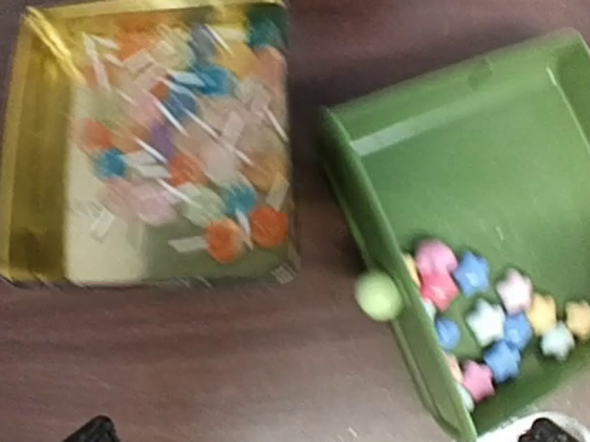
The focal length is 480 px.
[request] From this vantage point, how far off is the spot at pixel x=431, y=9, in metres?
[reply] 0.318
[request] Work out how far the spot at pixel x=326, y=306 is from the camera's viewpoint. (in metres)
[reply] 0.287
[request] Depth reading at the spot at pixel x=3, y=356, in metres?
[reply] 0.276
